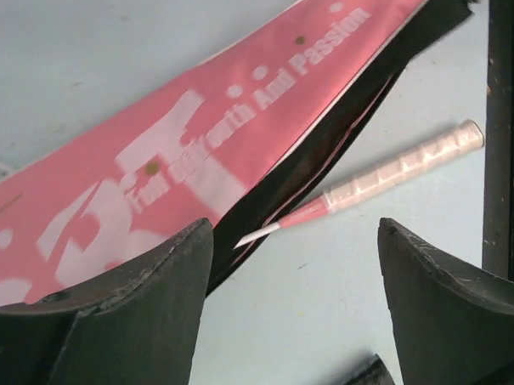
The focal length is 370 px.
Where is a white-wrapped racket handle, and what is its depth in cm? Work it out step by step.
Position in the image: (458, 142)
Opposite edges: (326, 200), (481, 130)
Size in the image = √((481 − 326)² + (200 − 130)²) = 170 px
Physical size ≈ 17.1 cm
Distance from the camera = focal length × physical size / size in the image = 370 × 17.1 / 170 = 37.2 cm
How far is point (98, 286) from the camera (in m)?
0.08
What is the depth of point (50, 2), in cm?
40.7
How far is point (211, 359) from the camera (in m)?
0.34
